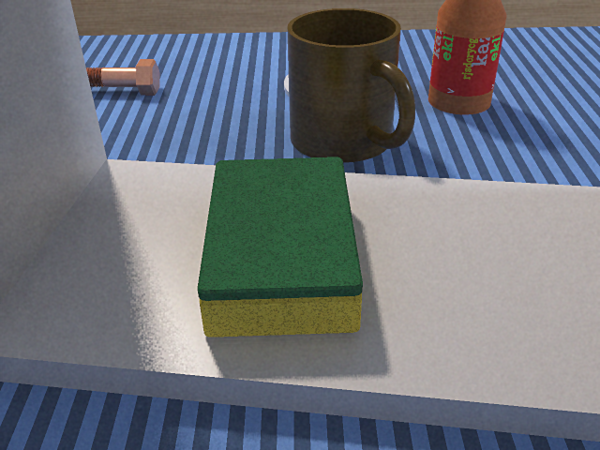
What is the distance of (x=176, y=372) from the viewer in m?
0.258

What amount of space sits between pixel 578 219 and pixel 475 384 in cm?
13.6

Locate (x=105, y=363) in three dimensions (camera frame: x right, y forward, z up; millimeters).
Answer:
(-81, 263, -58)

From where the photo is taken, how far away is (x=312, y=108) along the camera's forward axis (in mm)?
406

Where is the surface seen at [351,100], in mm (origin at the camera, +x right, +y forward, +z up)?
(32, 396, 78)

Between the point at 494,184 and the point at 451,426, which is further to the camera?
the point at 494,184

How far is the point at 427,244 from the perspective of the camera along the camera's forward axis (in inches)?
12.74

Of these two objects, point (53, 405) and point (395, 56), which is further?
point (395, 56)

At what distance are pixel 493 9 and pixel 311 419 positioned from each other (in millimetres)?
317

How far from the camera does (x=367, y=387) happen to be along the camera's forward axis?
0.251 meters

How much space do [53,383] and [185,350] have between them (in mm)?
60

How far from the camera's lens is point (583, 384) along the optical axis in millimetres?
250

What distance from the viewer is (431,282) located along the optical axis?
300 mm

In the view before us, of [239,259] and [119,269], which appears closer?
[239,259]

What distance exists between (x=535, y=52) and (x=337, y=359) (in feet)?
1.393

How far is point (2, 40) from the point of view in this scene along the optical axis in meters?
0.281

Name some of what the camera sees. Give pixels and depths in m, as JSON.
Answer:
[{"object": "bolt", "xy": [127, 77], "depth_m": 0.503}]

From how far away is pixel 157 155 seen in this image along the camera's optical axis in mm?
434
